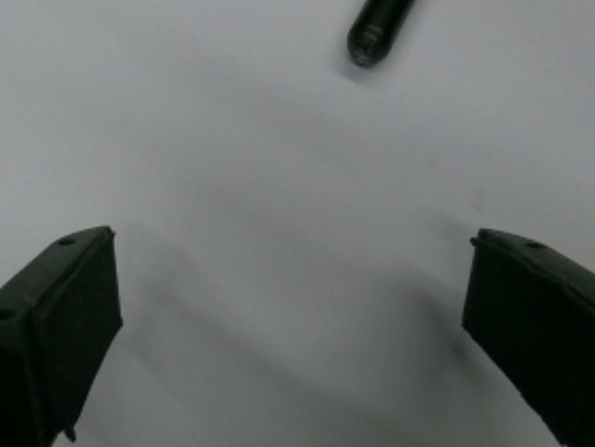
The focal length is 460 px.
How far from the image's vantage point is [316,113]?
0.12 meters

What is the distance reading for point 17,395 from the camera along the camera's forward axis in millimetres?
57

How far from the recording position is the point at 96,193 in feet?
0.37

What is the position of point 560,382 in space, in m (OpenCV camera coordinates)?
(0.038, 0.023, 0.071)

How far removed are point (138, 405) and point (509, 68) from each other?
127 mm

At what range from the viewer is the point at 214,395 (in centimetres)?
10.1

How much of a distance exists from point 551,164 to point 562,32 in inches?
1.58

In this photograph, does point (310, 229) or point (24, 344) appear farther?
point (310, 229)

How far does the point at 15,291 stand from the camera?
62 mm

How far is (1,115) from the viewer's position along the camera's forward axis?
4.57 inches

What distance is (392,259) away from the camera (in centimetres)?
11.3

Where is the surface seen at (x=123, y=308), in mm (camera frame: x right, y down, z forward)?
(-41, 20, 105)

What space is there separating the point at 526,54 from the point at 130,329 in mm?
126

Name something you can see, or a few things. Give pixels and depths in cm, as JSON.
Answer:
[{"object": "makeup brush", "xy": [380, 20], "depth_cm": 12.0}]

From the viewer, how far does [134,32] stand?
0.13 m

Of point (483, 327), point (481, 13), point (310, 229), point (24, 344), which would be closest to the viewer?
point (24, 344)

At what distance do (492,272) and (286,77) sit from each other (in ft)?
0.24

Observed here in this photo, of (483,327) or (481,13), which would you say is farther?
(481,13)
